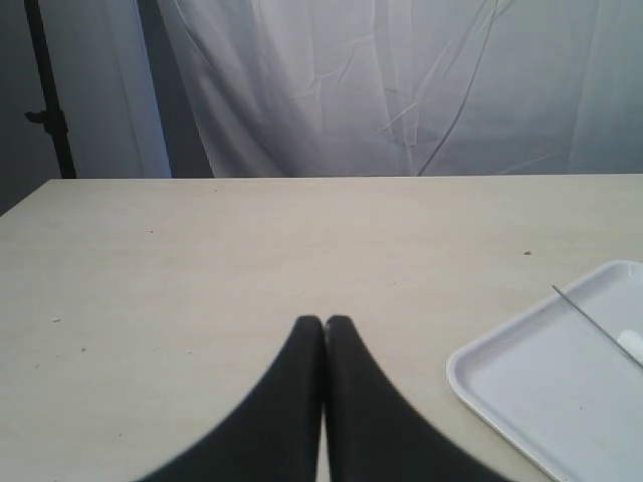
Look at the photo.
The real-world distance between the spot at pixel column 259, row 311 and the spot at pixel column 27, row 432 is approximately 18.4 centimetres.
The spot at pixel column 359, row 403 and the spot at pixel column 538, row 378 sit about 32.8 centimetres from each other.
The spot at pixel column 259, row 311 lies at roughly 43.3 centimetres from the camera.
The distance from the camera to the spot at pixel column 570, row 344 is 38.6 centimetres.
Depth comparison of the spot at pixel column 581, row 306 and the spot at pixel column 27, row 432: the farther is the spot at pixel column 581, row 306.
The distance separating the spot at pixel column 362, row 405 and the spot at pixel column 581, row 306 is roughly 41.0 centimetres.
